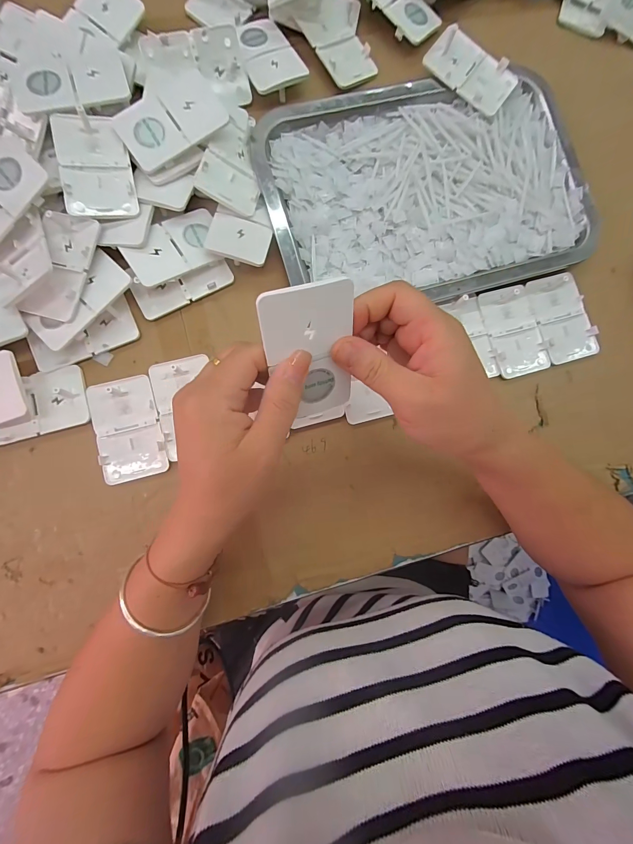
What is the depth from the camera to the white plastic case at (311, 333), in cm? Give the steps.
Edges: (306, 283), (306, 419)
Physical size across the line of sight ≈ 7.9 cm
Size in the image = 419 - 283 = 136 px
Focal length ≈ 330 px
Depth = focal length · physical size / size in the image = 330 · 7.9 / 136 = 19.2 cm
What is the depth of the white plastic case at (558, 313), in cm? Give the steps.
Edges: (548, 277), (578, 359)
Physical size across the line of sight ≈ 8.5 cm
Size in the image = √((578 - 548)² + (359 - 277)²) = 87 px
Depth = focal length · physical size / size in the image = 330 · 8.5 / 87 = 32.2 cm
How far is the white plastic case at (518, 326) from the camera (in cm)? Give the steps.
Edges: (500, 288), (528, 374)
Physical size across the line of sight ≈ 8.7 cm
Size in the image = √((528 - 500)² + (374 - 288)²) = 90 px
Depth = focal length · physical size / size in the image = 330 · 8.7 / 90 = 31.9 cm
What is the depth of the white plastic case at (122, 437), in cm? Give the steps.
Edges: (116, 380), (138, 479)
Physical size across the line of sight ≈ 8.7 cm
Size in the image = √((138 - 116)² + (479 - 380)²) = 101 px
Depth = focal length · physical size / size in the image = 330 · 8.7 / 101 = 28.4 cm
